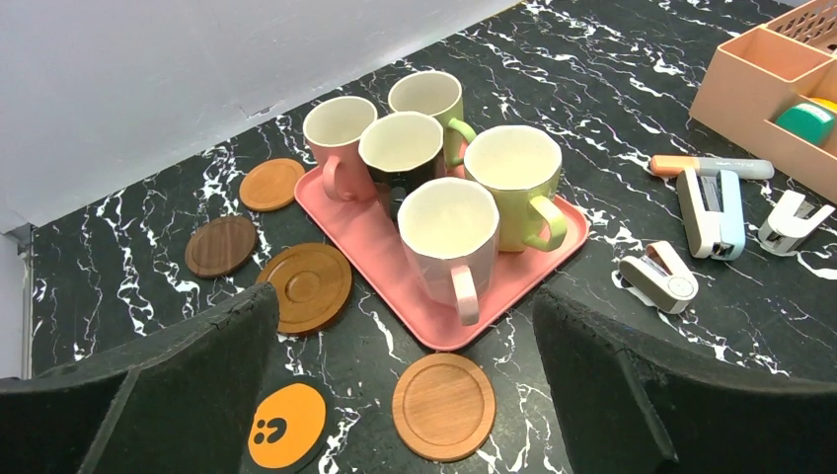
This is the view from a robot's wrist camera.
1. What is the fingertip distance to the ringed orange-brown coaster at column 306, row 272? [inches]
About 13.3 inches.
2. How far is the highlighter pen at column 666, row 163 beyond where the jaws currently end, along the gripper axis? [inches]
About 11.1 inches.
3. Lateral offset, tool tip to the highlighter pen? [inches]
Right 11.2 inches.
